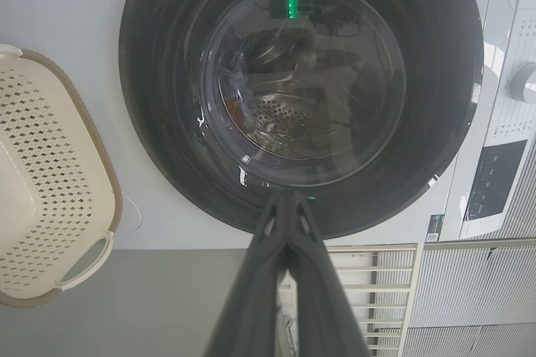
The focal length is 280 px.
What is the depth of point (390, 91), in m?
0.38
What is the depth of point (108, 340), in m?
0.55
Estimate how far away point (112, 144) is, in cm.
43.3
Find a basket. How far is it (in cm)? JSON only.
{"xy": [26, 193], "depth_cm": 41.6}
